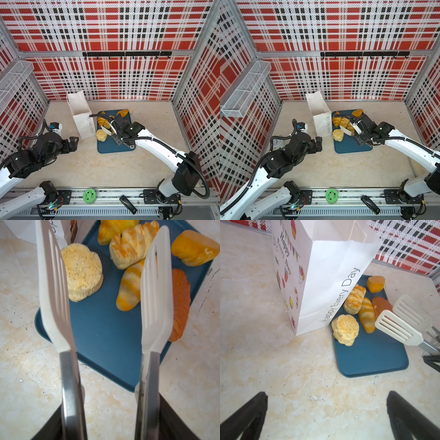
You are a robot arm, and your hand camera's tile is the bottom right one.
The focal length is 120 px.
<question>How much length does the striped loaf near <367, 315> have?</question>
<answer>At its longest, the striped loaf near <367, 315> measures roughly 0.127m.</answer>
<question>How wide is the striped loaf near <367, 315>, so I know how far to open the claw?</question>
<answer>Measured across, the striped loaf near <367, 315> comes to 0.056m.</answer>
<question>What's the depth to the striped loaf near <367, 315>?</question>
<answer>From where the picture was taken, the striped loaf near <367, 315> is about 0.423m away.</answer>
